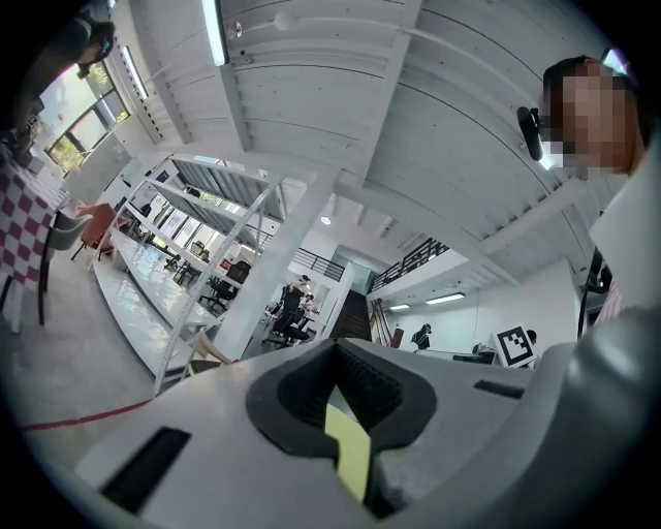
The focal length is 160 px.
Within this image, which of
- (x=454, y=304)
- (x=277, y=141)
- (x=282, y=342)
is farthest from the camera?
(x=454, y=304)

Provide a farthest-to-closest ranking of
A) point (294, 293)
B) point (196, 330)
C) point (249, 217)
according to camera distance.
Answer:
1. point (294, 293)
2. point (196, 330)
3. point (249, 217)

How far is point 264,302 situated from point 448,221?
8.581 feet

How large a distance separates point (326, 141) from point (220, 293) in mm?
3231

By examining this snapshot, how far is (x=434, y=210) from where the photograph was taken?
6.291 feet

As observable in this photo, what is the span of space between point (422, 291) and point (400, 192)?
3.393 metres

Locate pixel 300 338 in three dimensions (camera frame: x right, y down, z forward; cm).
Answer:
(-55.2, 131.2, 249.2)

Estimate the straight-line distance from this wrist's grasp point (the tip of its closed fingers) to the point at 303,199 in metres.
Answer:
1.818

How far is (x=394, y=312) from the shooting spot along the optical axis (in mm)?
5549

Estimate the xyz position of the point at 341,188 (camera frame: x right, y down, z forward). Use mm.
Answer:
(124, -1004, 1999)

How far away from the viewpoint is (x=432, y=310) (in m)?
4.118

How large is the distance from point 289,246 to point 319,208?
66.2 centimetres

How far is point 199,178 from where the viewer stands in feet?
5.136

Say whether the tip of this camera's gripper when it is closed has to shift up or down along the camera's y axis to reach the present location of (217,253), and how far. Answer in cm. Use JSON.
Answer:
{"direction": "up", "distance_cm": 11.2}

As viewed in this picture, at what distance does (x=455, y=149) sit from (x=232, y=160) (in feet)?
10.298

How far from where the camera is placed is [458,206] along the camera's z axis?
1671 millimetres

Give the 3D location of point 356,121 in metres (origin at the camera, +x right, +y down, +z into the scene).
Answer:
(0.269, -1.541, 1.347)

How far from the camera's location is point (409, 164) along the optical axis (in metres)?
1.549

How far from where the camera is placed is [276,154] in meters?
2.076

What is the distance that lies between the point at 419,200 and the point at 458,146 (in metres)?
0.881

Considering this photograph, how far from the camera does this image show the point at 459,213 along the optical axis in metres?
1.746

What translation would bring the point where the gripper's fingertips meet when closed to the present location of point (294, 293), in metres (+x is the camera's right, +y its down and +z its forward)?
(-0.714, 0.548, 2.757)

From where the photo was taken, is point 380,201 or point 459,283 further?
point 459,283

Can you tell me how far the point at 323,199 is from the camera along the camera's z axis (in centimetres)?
186.4

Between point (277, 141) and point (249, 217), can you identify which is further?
point (277, 141)

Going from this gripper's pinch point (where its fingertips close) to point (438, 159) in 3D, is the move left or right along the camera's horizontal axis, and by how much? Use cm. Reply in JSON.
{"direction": "right", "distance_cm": 115.5}
